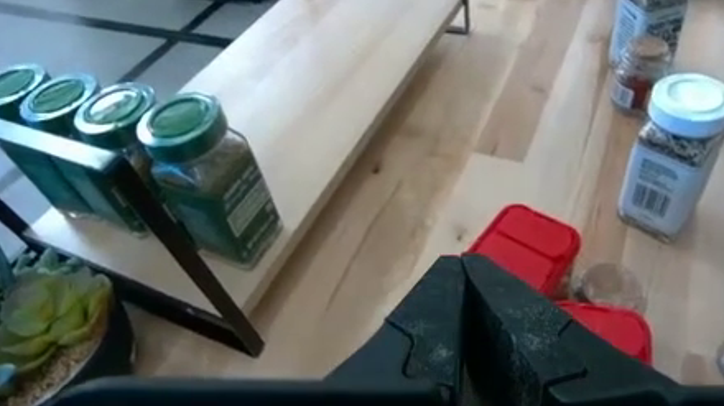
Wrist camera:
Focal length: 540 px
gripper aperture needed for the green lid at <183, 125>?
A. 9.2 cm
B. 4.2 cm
B. 4.2 cm
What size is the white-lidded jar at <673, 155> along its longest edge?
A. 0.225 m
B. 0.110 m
B. 0.110 m
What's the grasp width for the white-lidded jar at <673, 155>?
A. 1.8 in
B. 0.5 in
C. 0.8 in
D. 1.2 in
A. 1.8 in
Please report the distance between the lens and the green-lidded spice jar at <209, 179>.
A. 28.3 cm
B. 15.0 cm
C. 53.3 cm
A. 28.3 cm
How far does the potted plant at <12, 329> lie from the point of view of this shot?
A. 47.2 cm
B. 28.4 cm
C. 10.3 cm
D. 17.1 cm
B. 28.4 cm
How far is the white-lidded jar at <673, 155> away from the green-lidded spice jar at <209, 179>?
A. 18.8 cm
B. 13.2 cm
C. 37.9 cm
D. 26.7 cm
D. 26.7 cm
